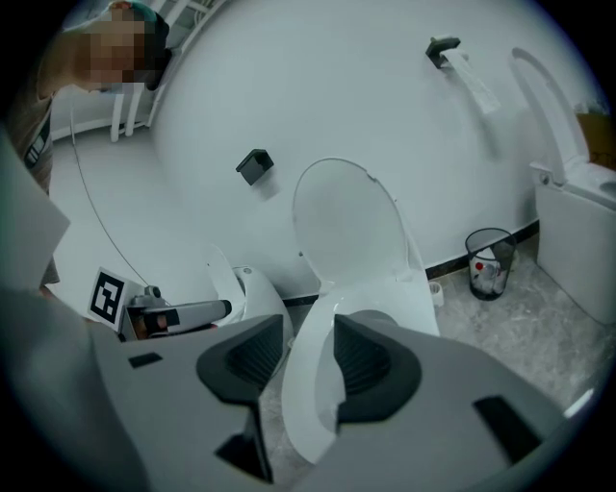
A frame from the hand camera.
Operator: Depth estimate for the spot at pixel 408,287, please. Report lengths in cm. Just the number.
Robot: 30.9
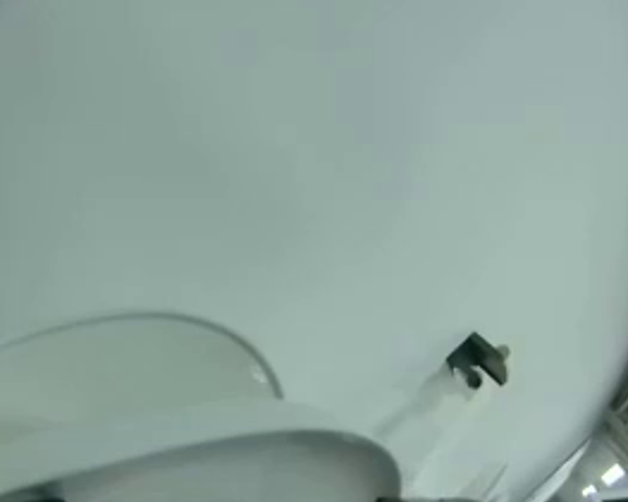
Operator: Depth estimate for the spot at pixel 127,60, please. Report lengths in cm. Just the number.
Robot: 31.9
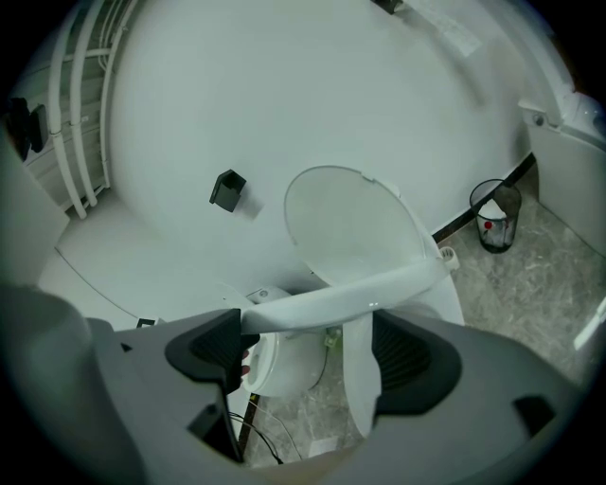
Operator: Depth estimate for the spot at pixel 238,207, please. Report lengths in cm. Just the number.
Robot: 75.0
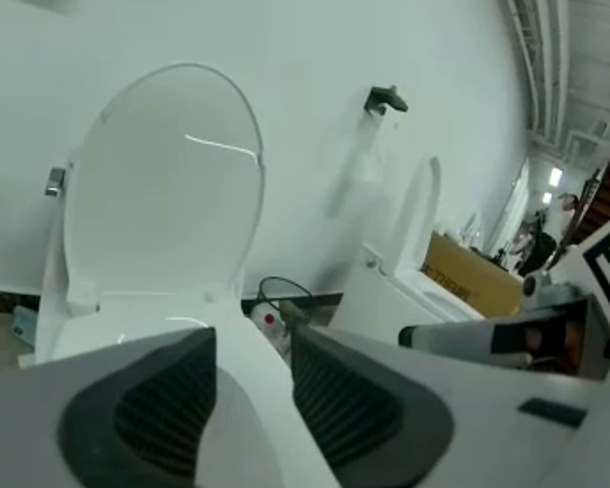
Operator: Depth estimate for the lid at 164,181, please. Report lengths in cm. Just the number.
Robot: 38.5
